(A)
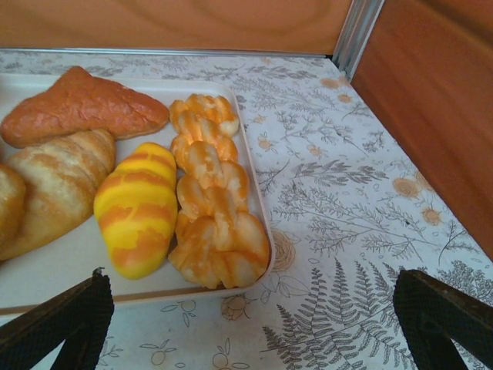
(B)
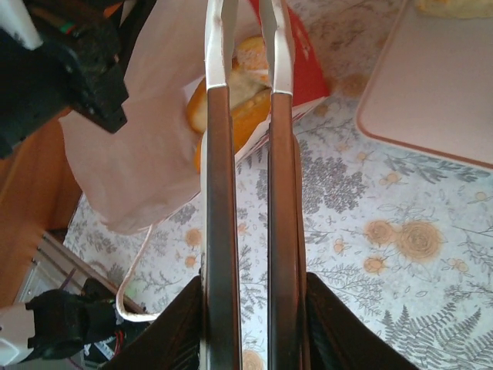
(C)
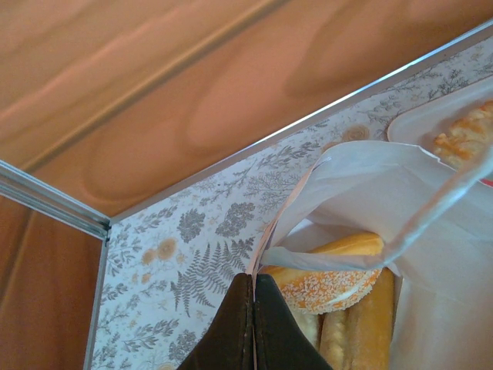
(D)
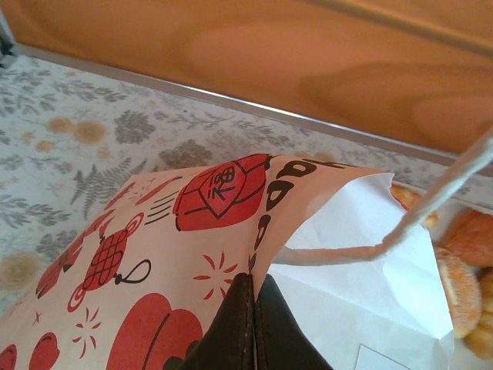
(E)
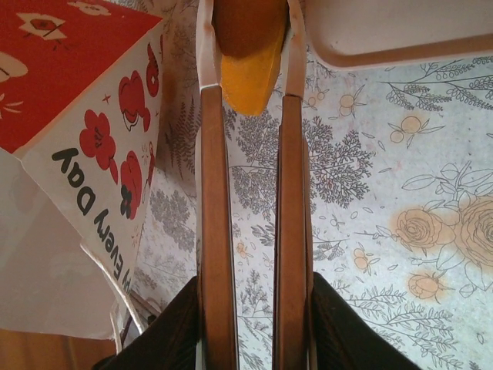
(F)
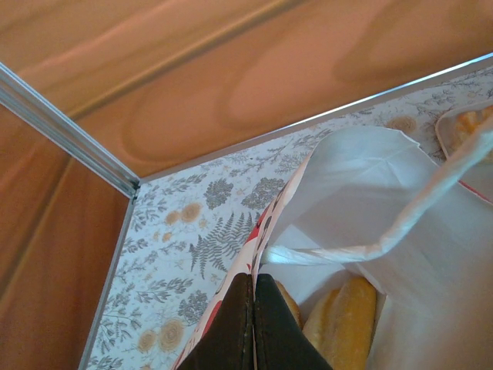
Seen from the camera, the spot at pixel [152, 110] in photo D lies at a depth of 46.3 cm.
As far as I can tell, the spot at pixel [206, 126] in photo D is 47.1 cm from the camera.
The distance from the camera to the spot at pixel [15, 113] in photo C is 45.3 cm.
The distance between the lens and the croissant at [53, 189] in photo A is 20.7 cm.
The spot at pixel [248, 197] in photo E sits 31.3 cm from the camera.
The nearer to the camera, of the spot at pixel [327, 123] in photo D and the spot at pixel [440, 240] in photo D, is the spot at pixel [440, 240] in photo D.
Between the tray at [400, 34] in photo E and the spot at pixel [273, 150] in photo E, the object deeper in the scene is the spot at pixel [273, 150] in photo E.
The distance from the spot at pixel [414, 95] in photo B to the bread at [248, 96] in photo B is 20.7 cm.
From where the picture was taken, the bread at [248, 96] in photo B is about 39.4 cm away.
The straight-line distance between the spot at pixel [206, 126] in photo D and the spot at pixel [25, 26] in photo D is 32.8 cm.
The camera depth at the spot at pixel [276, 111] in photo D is 53.2 cm.
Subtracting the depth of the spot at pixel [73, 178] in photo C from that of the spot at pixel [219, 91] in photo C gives -9.1 cm.
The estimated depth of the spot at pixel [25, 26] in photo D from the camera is 47.0 cm.
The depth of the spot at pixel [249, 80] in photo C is 47.7 cm.
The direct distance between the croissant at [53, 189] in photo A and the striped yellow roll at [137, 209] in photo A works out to 6.0 cm.
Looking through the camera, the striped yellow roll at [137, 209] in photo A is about 20.7 cm away.
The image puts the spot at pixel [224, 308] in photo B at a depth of 7.5 cm.
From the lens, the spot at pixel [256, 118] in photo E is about 28.3 cm away.
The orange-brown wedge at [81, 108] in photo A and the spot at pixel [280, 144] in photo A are 20.0 cm apart.
